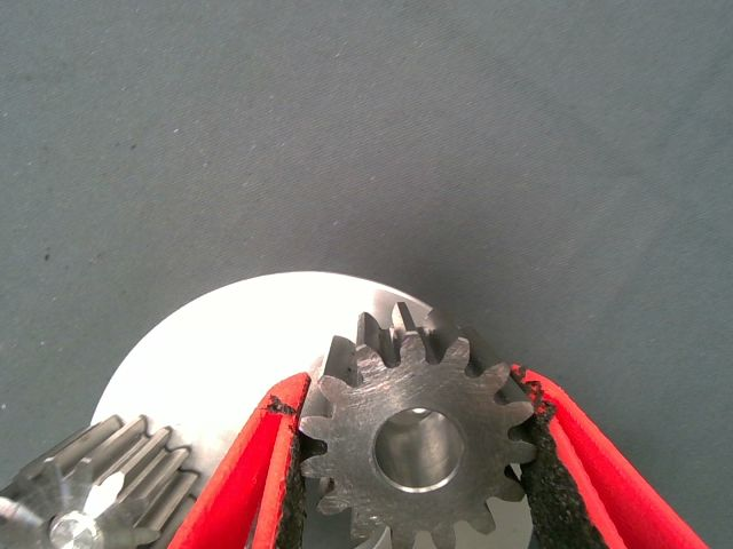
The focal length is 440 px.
1. what's the real distance the smaller gear at pixel (x=417, y=443) to the point at (x=282, y=386)
Reply in plain English.
The real-world distance between the smaller gear at pixel (x=417, y=443) and the point at (x=282, y=386) is approximately 2.8 cm.
2. From where this photo was taken, how far away is the smaller gear at pixel (x=417, y=443)? Reply in plain English.
The smaller gear at pixel (x=417, y=443) lies at roughly 8.2 cm from the camera.
3. How far back from the lens is the point at (x=417, y=233)? Reply in plain English.
Judging by eye, the point at (x=417, y=233) is 13.0 cm from the camera.
4. how about the point at (x=433, y=24), is it farther than 5.5 cm from the camera
True or false?
true
5. How far back from the lens is the point at (x=40, y=396)? Reply in plain English.
From the viewpoint of this photo, the point at (x=40, y=396) is 13.1 cm away.
